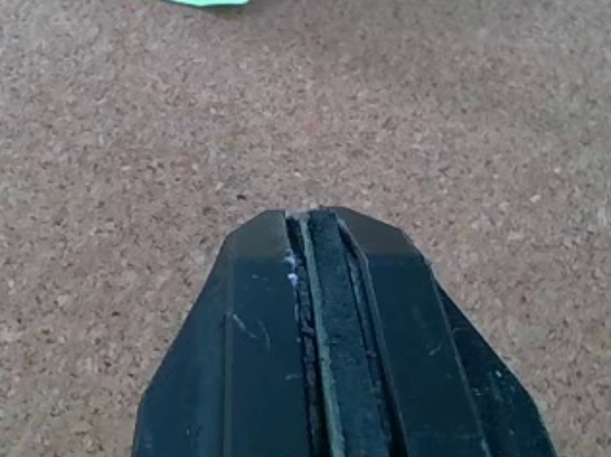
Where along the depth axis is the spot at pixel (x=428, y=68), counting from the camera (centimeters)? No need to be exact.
22 cm
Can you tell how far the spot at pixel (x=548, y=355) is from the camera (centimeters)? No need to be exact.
17 cm
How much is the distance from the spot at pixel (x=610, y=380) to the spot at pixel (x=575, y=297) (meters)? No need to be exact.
0.02 m
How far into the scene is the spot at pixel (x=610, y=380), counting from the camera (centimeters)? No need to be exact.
17 cm
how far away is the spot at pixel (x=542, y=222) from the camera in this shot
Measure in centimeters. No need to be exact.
19 cm
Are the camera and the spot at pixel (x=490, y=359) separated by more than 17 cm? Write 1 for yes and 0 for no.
0
